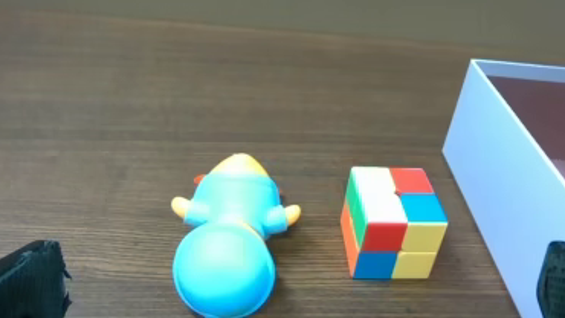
To bring the colour cube at (393, 217) and the gripper together by moving only the gripper, which way should it go in the camera view: right or left? Return JSON. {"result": "right"}
Suppose the blue duck toy was accidentally set down in the colour cube at (393, 217)'s spot. To return it, should it go right or left in this view? Return JSON. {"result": "left"}
Which of the gripper's sides, right or left, faces the blue duck toy from the wrist camera's view? Return JSON. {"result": "left"}
